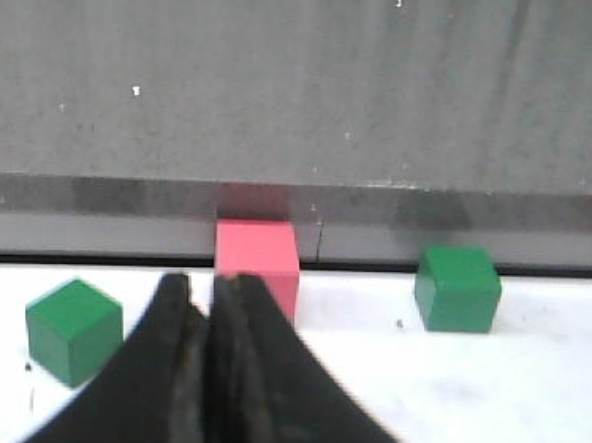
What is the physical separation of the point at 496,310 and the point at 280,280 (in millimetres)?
191

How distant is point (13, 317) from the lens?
0.585 m

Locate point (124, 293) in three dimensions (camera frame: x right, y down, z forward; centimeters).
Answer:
(-13.7, 5.8, 61.7)

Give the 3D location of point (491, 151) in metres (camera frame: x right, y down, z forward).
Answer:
(0.165, -0.061, 0.676)

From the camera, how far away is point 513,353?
24.31 inches

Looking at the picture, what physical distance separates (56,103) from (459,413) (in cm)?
41.3

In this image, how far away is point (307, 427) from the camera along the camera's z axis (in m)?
0.079

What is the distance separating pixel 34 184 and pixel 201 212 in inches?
5.22

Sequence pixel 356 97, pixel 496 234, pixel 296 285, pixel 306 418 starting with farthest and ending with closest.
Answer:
pixel 356 97 > pixel 496 234 > pixel 296 285 > pixel 306 418

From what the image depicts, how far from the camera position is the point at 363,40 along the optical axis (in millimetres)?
859

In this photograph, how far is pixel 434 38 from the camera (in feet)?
2.901

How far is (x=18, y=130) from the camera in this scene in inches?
24.58

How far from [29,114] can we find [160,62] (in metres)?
0.162

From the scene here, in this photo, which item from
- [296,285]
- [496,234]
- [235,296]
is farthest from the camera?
[496,234]

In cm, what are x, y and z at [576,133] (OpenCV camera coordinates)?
(24.8, -7.9, 71.7)

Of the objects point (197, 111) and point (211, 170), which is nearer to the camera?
point (211, 170)

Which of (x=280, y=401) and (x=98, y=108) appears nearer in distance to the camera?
(x=280, y=401)

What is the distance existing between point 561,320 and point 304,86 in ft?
0.994

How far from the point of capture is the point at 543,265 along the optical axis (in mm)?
685

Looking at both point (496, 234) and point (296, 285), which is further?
point (496, 234)

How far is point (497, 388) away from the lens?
58.7cm

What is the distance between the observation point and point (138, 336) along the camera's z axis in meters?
0.099

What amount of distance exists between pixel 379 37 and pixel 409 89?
13.5 centimetres
